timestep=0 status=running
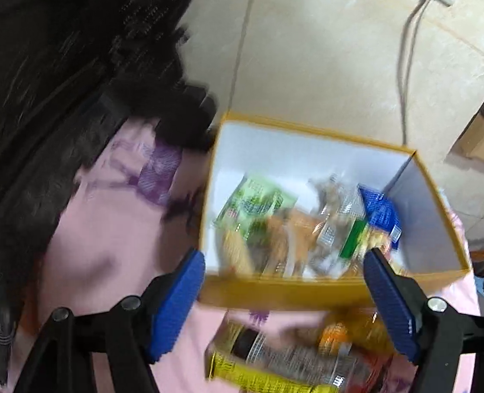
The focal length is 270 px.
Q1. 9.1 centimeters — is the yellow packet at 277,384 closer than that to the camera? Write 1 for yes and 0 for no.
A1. 0

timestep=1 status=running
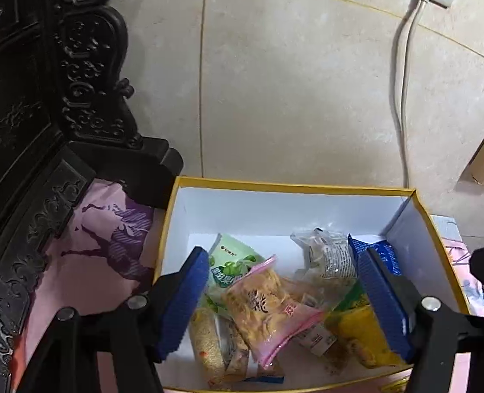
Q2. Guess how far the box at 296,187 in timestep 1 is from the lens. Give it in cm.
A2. 31.2 centimeters.

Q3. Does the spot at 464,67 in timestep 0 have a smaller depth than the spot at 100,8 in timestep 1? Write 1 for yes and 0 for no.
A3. 0

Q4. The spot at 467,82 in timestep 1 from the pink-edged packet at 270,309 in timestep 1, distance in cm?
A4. 39.6 centimeters.

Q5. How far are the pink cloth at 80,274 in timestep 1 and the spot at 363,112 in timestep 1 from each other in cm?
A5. 47.2 centimeters.

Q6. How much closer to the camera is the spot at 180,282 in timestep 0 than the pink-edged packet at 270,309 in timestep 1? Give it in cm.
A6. 15.5 centimeters.

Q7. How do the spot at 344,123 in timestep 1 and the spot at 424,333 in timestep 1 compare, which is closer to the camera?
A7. The spot at 424,333 in timestep 1.

